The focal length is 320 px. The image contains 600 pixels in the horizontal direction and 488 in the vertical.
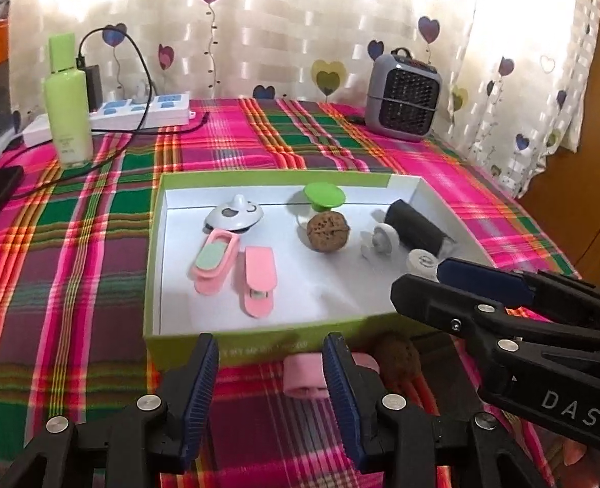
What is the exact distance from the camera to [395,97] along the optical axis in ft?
1.38

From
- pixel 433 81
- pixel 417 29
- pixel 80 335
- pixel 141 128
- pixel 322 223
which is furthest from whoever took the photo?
pixel 417 29

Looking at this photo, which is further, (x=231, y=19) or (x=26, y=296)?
(x=231, y=19)

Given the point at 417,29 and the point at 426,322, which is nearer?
the point at 426,322

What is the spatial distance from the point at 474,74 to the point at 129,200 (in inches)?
29.80

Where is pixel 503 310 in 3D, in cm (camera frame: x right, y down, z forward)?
(7.7, 2.3, 9.9)

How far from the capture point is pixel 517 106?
69.9 cm

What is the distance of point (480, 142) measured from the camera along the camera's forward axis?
82.7cm

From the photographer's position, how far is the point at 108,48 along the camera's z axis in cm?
39.4

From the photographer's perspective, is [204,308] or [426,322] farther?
[204,308]

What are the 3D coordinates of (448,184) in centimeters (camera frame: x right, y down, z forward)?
(19.7, -7.9, 38.1)

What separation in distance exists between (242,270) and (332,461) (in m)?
0.13

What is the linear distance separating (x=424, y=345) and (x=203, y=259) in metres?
0.15

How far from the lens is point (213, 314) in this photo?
7.05 inches

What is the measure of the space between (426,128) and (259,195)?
340 mm

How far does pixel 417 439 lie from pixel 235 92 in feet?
1.85

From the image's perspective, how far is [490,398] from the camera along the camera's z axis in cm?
7.5

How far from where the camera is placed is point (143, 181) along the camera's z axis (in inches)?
10.69

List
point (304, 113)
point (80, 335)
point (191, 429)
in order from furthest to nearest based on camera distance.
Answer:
point (304, 113) > point (80, 335) > point (191, 429)

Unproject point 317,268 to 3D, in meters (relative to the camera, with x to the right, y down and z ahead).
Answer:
(0.013, 0.017, 0.224)

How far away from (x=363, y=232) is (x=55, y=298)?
241mm

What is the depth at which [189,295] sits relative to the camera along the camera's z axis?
0.18 metres

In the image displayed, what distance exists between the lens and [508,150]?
0.78 metres
